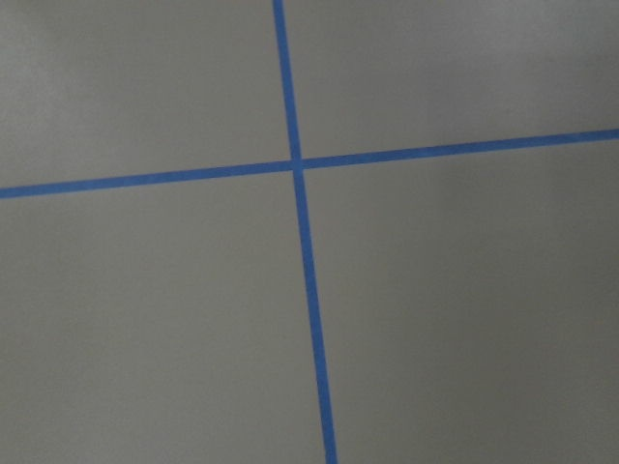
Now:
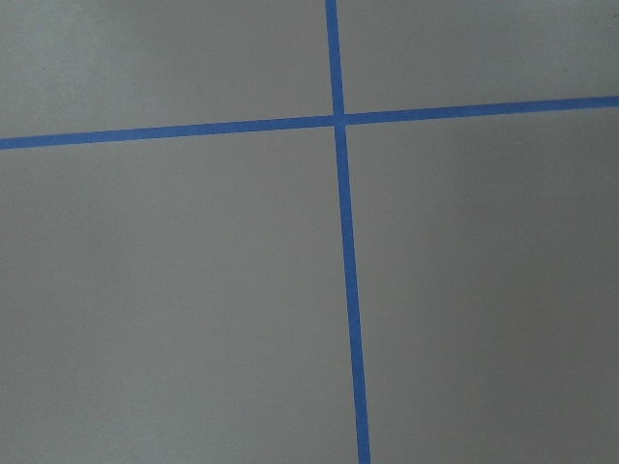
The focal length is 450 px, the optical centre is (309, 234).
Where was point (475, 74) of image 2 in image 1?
[424, 118]
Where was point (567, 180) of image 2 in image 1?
[515, 215]
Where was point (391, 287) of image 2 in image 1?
[353, 327]
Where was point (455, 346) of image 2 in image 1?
[418, 382]
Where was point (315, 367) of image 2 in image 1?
[282, 411]
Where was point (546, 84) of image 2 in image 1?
[492, 125]
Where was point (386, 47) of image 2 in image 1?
[339, 94]
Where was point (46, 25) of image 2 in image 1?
[2, 79]
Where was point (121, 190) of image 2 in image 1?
[81, 242]
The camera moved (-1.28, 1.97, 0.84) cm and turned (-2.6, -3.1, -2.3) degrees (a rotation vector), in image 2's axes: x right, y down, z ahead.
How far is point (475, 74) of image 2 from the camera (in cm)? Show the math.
In image 1: (424, 118)
Lens distortion: small
Corrected for the turn = (424, 118) rotated by (2.6, 3.1, 2.3) degrees = (457, 99)
Parallax in y = 99 - 74 = 25 px
Pixels from centre = 99 - 234 = -135 px
Depth = (focal length * move down - pixels from centre * move ahead) / parallax = (450 * 1.97 - (-135) * 0.84) / 25 = (886.5 - (-113.4)) / 25 = 999.9 / 25 = 40.0 cm
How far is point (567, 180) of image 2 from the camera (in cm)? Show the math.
In image 1: (515, 215)
Lens distortion: small
Corrected for the turn = (515, 215) rotated by (2.6, 3.1, 2.3) degrees = (547, 203)
Parallax in y = 203 - 180 = 23 px
Pixels from centre = 203 - 234 = -31 px
Depth = (focal length * move down - pixels from centre * move ahead) / parallax = (450 * 1.97 - (-31) * 0.84) / 23 = (886.5 - (-26.04)) / 23 = 912.54 / 23 = 39.7 cm
